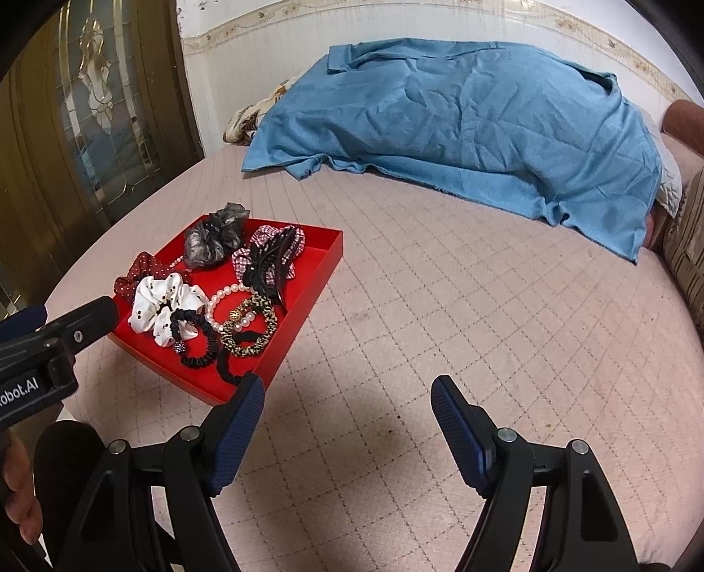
Q1. Is it pixel [153, 451] or pixel [305, 280] that's closer to the camera?
A1. pixel [153, 451]

Q2. Give me the range from the camera to pixel [277, 99]. Give it in inches. No need to be exact.
A2. about 26 in

Q3. Say the depth of pixel [552, 226]. Give it in inches. No need to be exact.
A3. about 16 in

Q4. the depth at pixel [412, 239], in inches? No need to be exact.
A4. about 15 in

